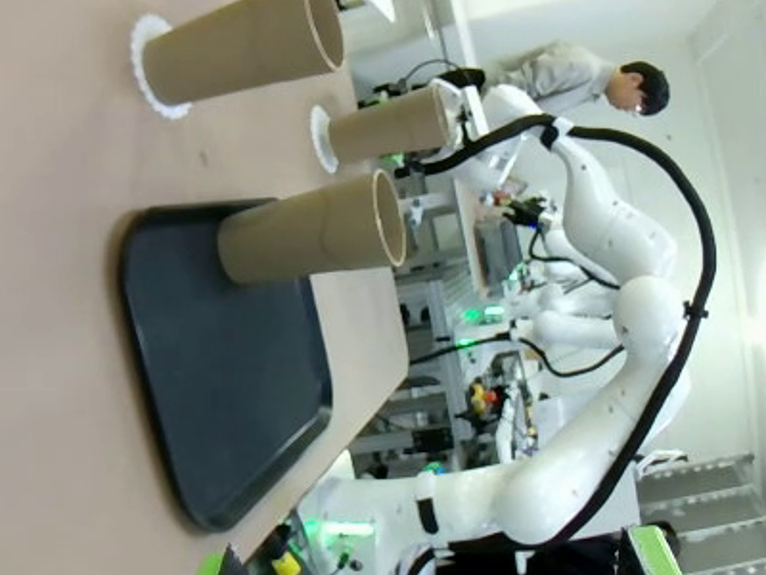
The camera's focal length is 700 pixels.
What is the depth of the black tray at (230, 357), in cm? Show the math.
Physical size ≈ 26.3 cm
Opposite edges: (196, 206), (263, 494)
Size in the image = √((263 − 196)² + (494 − 206)²) = 296 px
Distance from the camera = focal length × physical size ÷ size in the image = 700 × 26.3 ÷ 296 = 62.2 cm
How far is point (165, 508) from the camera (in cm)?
48.4
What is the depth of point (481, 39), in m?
4.106
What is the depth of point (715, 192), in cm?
494.0
